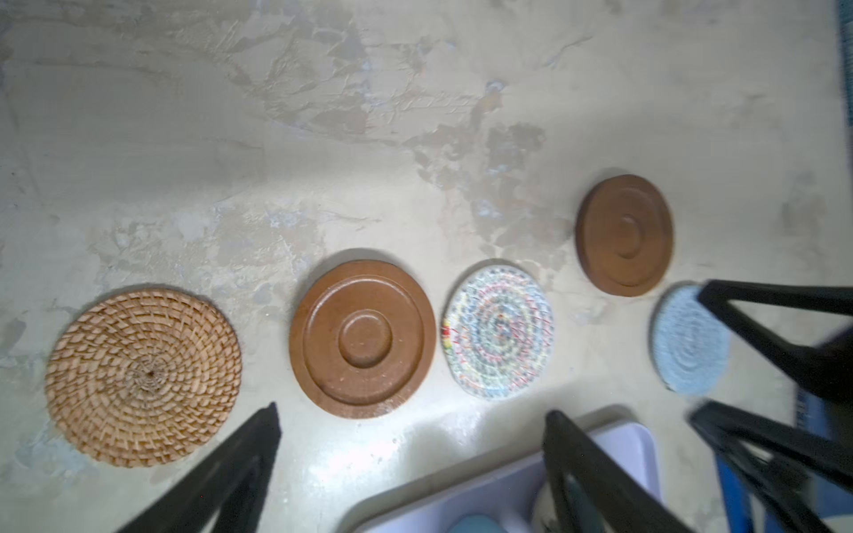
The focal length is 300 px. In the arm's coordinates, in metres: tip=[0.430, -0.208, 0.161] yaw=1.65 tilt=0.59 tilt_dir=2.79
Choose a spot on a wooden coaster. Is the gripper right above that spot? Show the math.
Wooden coaster: at (361, 339)
Where the gripper would land: (366, 342)
Error right in the image ≈ -0.004 m
Error up in the image ≈ 0.002 m
Image right, in the arm's axes = (cos(yaw), sin(yaw)) = (cos(1.65), sin(1.65)) = (-0.079, 0.997)
Image up, in the arm's axes = (-sin(yaw), cos(yaw)) = (-0.997, -0.079)
Move = error right × image right + error up × image up = -0.004 × (-0.079, 0.997) + 0.002 × (-0.997, -0.079) = (-0.002, -0.004) m
Goal = tip + move = (0.430, -0.208) + (-0.002, -0.004) = (0.428, -0.212) m
Length of the move = √((-0.002)² + (-0.004)²) = 0.004 m
Lined up (within 0.02 m)? 0.004 < 0.02, so yes
